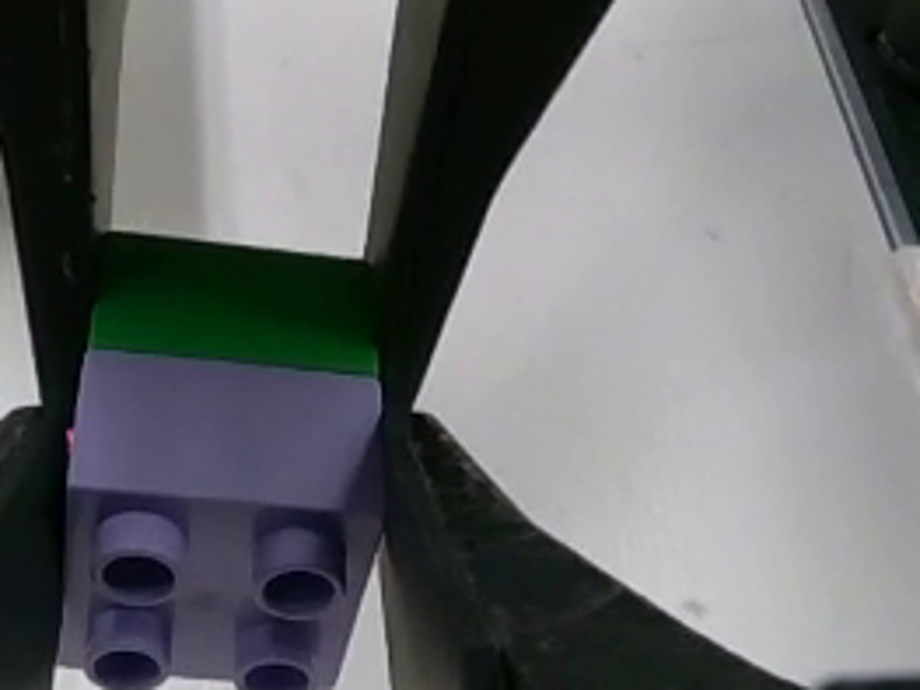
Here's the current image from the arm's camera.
[request] The purple lego @ x=218, y=474 sits toward which compass direction, east or west, if this photo was taken with the camera level and looking south? Return JSON.
[reply] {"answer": "east"}
[request] Which vertical edge of the picture, right or left, is nearest to the green lego @ x=187, y=299? Return JSON.
[reply] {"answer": "left"}
